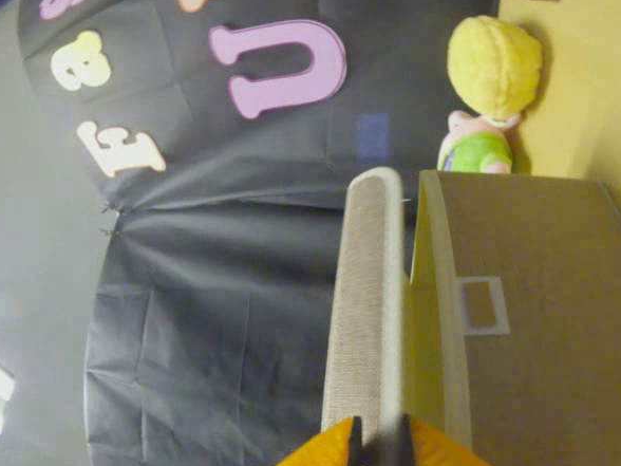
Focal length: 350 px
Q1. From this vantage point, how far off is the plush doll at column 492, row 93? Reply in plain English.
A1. The estimated depth of the plush doll at column 492, row 93 from the camera is 0.354 m.

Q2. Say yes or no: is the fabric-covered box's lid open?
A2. Yes, it is open.

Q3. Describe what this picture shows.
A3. A gripper with orange-yellow tips is near an open fabric-covered box with a plush toy behind it, beside black sheeting decorated with colorful letters.

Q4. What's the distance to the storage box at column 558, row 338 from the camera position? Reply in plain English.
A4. The camera depth at the storage box at column 558, row 338 is 0.148 m.

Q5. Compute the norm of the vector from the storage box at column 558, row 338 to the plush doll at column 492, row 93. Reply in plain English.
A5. The 3D distance between the storage box at column 558, row 338 and the plush doll at column 492, row 93 comes to 0.348 m.

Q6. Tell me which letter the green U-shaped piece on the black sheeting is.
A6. The U-shaped piece is purple, not green, and it is the letter U.

